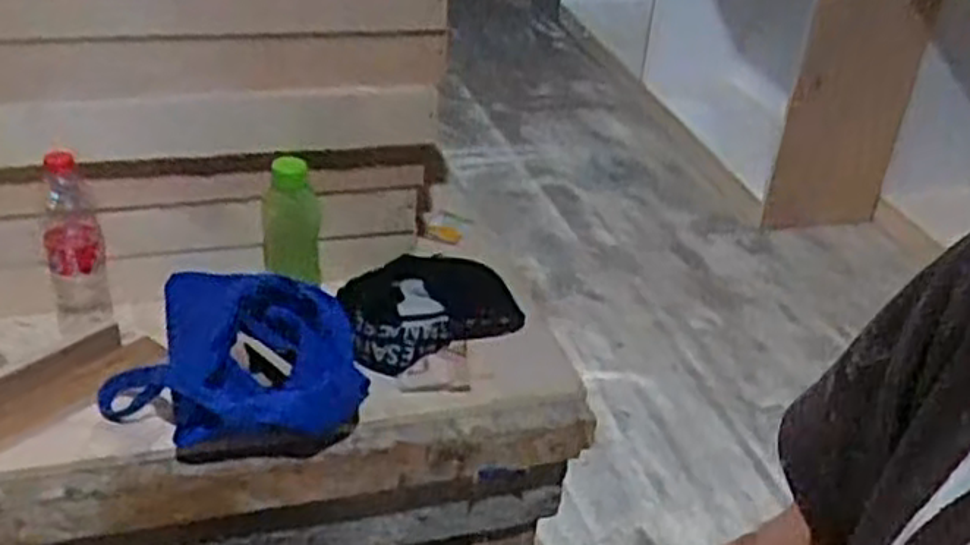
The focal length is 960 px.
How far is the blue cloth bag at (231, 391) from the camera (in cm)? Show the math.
Opposite edges: (97, 393), (368, 393)
Real size ≈ 29.9 cm
Size in the image = 368 − 97 = 271 px
Depth = focal length × real size ÷ size in the image = 960 × 29.9 ÷ 271 = 105.9 cm
